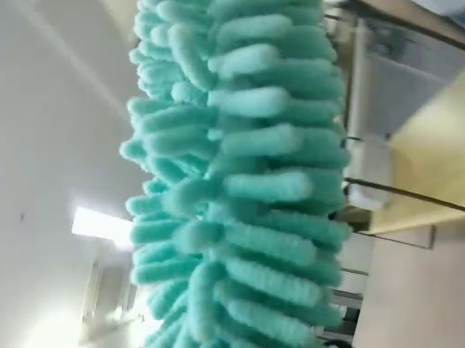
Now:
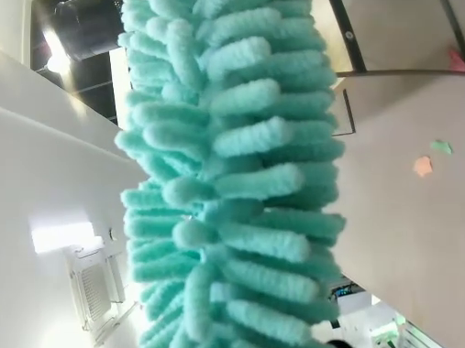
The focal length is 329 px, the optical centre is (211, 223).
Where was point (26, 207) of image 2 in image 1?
[79, 185]
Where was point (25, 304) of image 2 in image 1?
[40, 274]
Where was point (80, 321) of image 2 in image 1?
[83, 310]
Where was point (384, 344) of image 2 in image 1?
out of view
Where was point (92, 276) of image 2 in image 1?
[111, 274]
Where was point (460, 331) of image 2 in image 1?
out of view
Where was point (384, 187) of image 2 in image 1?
[443, 307]
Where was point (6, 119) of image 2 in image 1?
[94, 97]
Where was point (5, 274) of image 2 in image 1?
[34, 238]
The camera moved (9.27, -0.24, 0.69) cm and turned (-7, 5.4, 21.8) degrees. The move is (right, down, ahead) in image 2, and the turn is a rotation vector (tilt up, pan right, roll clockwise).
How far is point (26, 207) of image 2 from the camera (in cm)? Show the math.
Match in image 1: (79, 185)
Lens distortion: too large to triangulate
Estimated depth ≈ 217.7 cm
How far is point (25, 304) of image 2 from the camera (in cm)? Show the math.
Match in image 1: (40, 274)
Lens distortion: too large to triangulate
Estimated depth ≈ 195.5 cm
